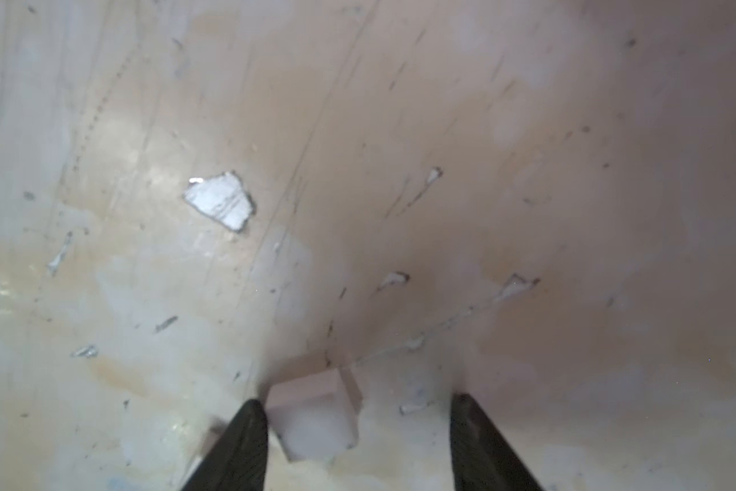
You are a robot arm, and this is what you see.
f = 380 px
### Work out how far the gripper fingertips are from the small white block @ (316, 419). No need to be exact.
13 mm

